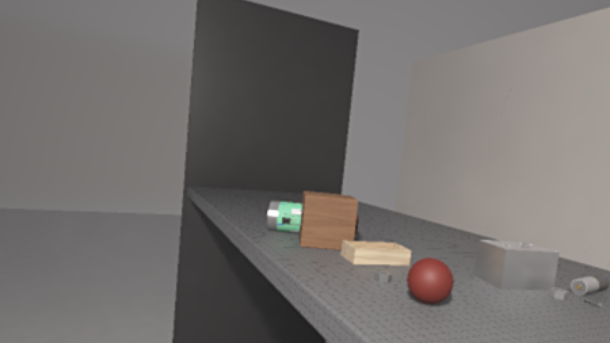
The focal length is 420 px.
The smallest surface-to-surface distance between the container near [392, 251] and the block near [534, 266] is 7.9 cm.
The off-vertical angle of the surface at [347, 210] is 0°.
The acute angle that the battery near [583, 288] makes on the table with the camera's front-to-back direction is 57°.
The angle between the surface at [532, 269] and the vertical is 0°.
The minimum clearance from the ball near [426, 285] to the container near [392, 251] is 11.7 cm.
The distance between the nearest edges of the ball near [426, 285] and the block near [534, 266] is 10.4 cm.
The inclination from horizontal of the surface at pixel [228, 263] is 90°.
